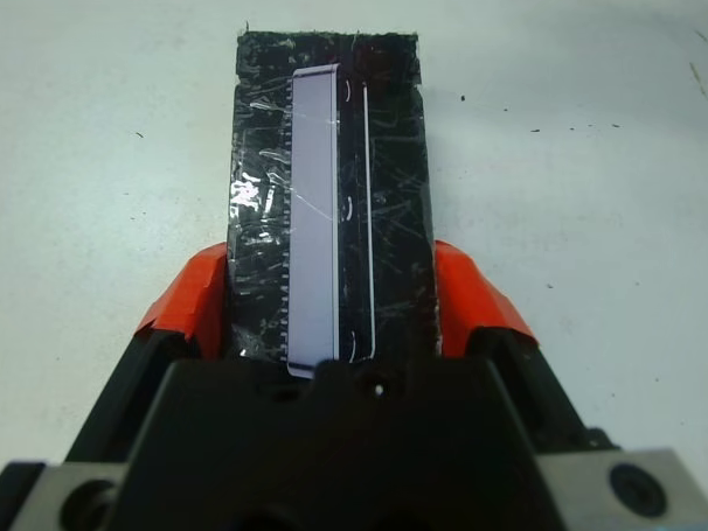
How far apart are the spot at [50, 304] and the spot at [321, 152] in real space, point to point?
Approximately 4.5 in.

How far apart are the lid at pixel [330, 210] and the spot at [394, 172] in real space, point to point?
Approximately 1.0 in.

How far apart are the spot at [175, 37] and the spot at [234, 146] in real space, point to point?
Approximately 3.7 in.

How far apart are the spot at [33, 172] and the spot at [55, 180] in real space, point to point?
Approximately 0.4 in.

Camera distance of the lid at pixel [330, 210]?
Approximately 4.4 in.

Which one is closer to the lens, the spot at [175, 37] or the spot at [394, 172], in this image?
The spot at [394, 172].

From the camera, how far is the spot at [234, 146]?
Approximately 4.6 in.

